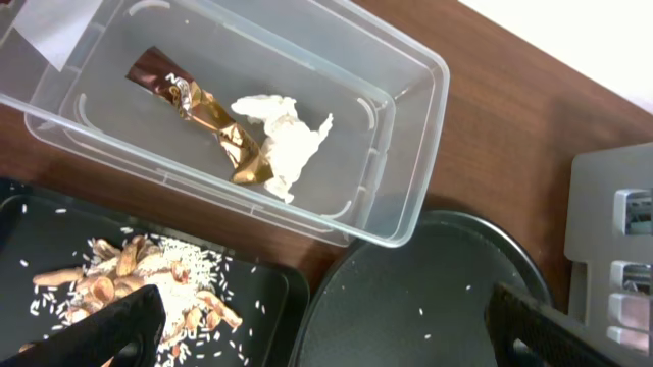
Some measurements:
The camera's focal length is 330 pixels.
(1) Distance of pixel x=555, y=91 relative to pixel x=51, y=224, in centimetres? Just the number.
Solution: 66.7
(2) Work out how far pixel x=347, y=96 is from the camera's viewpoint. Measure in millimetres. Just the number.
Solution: 384
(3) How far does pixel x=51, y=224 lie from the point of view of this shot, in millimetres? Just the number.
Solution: 270
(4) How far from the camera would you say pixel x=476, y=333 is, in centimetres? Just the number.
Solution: 40.0
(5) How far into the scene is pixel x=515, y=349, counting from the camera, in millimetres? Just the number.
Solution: 83
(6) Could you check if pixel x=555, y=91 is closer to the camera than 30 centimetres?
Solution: No.
